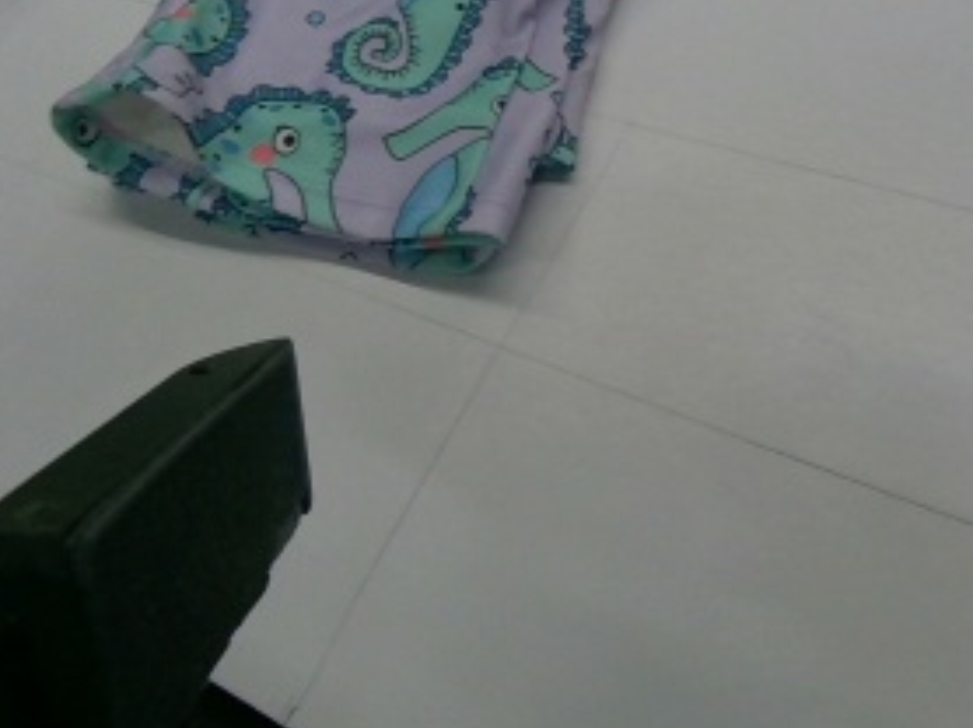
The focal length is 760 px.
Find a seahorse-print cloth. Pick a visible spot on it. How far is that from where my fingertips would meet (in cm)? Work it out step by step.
Where the fingertips would meet: at (664, 361), depth ≈ 11.2 cm
Seahorse-print cloth: at (341, 99), depth ≈ 25.1 cm
Forward = object depth - fingertip depth = 25.1 - 11.2 = 13.9 cm
Right of the fingertips ≈ -9.6 cm
Down from the fingertips ≈ -7.8 cm
Straight-line distance = sqrt(forward^2 + right^2 + down^2) = sqrt(13.9^2 + (-9.6)^2 + (-7.8)^2) = 18.6 cm
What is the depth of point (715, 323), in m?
0.217
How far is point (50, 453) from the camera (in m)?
0.224
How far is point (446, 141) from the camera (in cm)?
24.1
